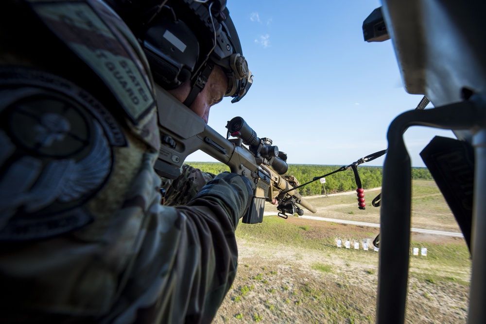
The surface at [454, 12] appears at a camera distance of 20 cm.
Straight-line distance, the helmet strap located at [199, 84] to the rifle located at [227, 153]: 19 cm.
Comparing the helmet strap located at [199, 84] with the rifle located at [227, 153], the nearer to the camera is the helmet strap.
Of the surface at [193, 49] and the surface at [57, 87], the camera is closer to the surface at [57, 87].
